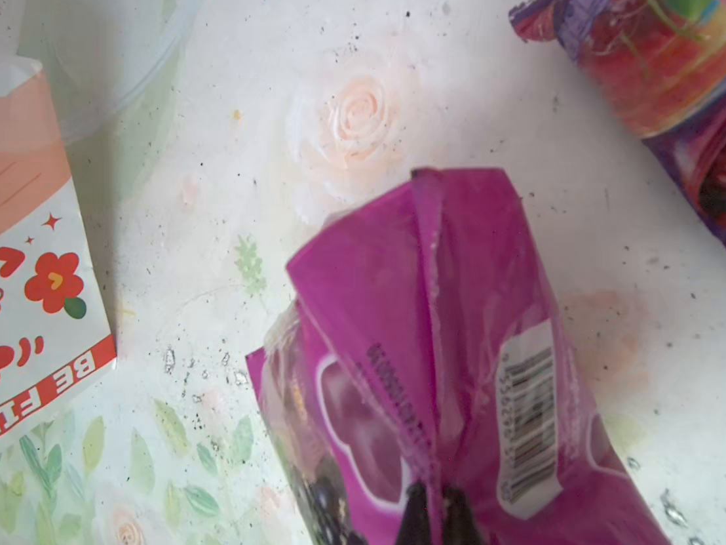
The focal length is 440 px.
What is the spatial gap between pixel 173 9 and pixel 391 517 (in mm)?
311

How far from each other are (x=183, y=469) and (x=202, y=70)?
0.839ft

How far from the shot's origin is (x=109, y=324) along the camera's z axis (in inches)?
14.89

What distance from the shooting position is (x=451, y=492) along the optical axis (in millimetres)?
84

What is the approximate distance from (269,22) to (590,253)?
0.21 metres

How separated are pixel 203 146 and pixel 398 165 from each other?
0.14 metres

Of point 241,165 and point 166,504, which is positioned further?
point 166,504

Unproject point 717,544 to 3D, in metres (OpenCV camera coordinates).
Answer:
(0.139, 0.100, 0.153)

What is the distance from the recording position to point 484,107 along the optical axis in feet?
0.62

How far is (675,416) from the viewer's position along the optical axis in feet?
0.52

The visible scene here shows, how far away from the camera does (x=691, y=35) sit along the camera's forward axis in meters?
0.11

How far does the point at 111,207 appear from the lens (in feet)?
1.18

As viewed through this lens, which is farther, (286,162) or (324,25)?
(286,162)

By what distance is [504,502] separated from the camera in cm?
9.0

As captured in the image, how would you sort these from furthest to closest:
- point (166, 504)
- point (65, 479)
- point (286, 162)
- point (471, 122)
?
point (65, 479), point (166, 504), point (286, 162), point (471, 122)

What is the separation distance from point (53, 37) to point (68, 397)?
25.2 centimetres

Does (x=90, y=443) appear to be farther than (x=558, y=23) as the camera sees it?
Yes

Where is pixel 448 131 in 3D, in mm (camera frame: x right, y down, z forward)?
(41, -61, 200)

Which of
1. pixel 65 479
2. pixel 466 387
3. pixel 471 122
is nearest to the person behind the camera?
pixel 466 387

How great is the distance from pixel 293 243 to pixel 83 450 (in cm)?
29.6

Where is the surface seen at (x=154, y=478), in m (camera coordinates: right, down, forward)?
(-0.152, 0.145, 0.368)

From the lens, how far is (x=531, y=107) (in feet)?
0.58

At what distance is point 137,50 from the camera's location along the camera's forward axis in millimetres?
323
